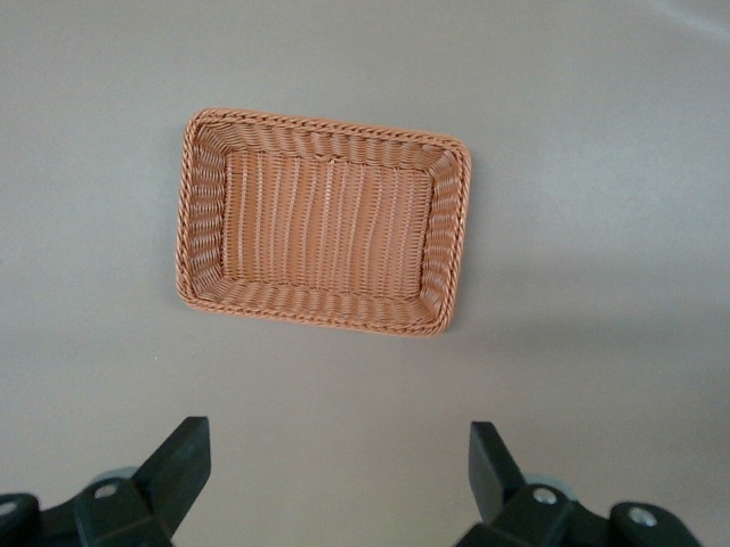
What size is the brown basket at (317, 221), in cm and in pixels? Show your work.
True size: about 34.3 cm
Edge pixels: (179, 204), (462, 239)
Apparent size = sqrt((462 - 179)^2 + (239 - 204)^2) = 285 px
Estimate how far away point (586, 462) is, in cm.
63.4
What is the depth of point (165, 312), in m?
0.612
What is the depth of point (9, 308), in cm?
61.2
